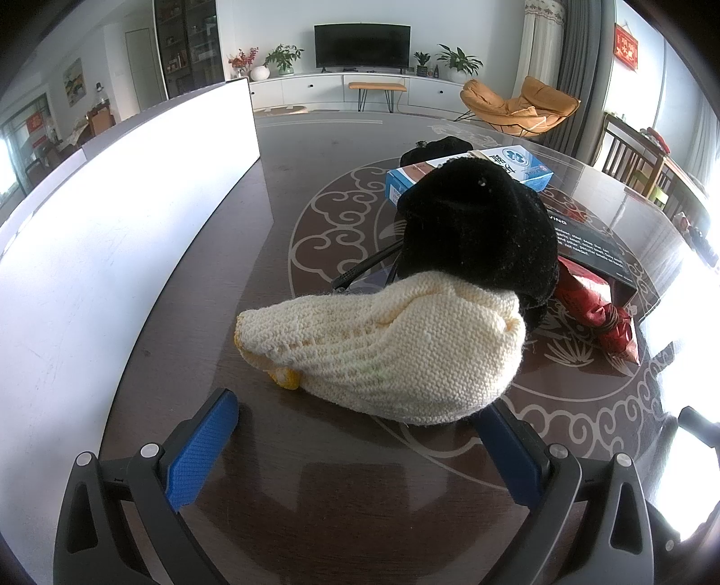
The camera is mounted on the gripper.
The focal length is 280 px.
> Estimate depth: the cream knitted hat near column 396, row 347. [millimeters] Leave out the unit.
76
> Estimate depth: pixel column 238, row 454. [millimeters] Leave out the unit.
101
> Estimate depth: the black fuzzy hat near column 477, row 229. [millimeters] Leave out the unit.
69
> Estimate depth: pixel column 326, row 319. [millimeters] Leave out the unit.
86
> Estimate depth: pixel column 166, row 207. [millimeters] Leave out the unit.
145
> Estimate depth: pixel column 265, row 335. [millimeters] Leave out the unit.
90
